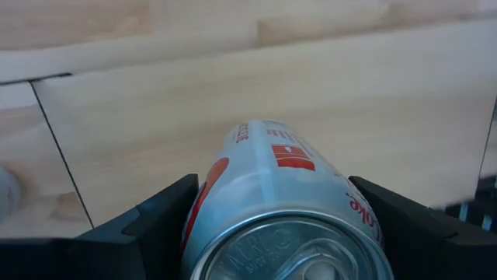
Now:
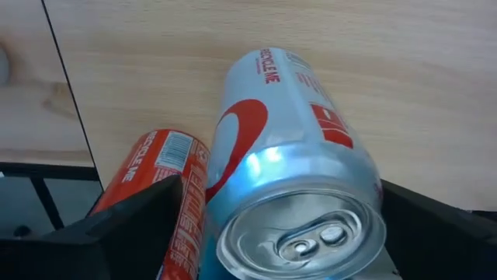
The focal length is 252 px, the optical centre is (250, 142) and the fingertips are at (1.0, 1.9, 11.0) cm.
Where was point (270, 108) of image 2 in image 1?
[232, 158]
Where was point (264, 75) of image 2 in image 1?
[236, 138]
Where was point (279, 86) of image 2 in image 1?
[245, 142]
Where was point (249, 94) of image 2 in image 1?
[224, 156]
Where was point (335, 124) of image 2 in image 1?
[295, 154]
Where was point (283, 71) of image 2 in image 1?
[254, 131]
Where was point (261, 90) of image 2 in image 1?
[231, 149]
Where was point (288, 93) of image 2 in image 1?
[252, 144]
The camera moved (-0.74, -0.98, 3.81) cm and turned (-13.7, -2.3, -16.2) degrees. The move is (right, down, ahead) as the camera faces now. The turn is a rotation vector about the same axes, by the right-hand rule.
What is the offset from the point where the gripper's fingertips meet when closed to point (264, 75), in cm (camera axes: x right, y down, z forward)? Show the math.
In image 1: (236, 138)
Lens distortion: small
Corrected for the turn = (236, 138) rotated by (13.7, 2.3, 16.2) degrees = (256, 75)
Disparity in x = 256 - 264 = -8 px, too small to triangulate
Depth by eye: about 12.4 cm
Right of the camera = (x - centre x) * depth / focal length = (264 - 250) * 12.4 / 252 = 0.7 cm
Down from the camera = (y - centre y) * depth / focal length = (75 - 142) * 12.4 / 252 = -3.3 cm
Offset = (right, down, depth) - fingertips = (0.7, -3.3, 12.4) - (1.0, 1.9, 11.0) = (-0.3, -5.2, 1.4) cm
Between the fingers? no
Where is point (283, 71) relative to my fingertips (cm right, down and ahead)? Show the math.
In image 1: (254, 131)
Lens distortion: too large to triangulate
Depth by eye: about 12.5 cm
Right of the camera = (x - centre x) * depth / focal length = (283 - 250) * 12.5 / 252 = 1.6 cm
Down from the camera = (y - centre y) * depth / focal length = (71 - 142) * 12.5 / 252 = -3.5 cm
Offset = (right, down, depth) - fingertips = (1.6, -3.5, 12.5) - (1.0, 1.9, 11.0) = (0.6, -5.4, 1.5) cm
Between the fingers? no
